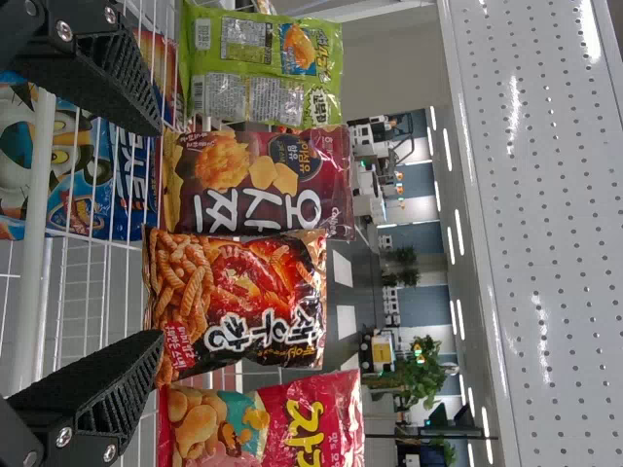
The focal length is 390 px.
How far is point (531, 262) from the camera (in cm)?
41.9
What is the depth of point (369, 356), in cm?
639.2
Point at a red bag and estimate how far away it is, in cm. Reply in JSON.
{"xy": [304, 422], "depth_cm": 40.4}
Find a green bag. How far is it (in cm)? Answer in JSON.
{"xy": [254, 67], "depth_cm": 49.5}
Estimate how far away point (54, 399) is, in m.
0.103
